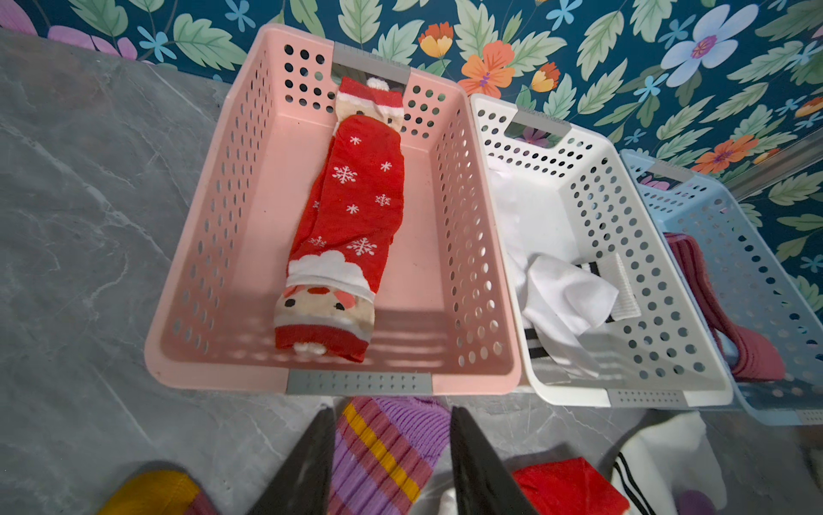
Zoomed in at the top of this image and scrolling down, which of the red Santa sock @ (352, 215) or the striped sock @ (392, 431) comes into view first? the red Santa sock
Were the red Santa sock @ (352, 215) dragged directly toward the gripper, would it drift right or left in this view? right
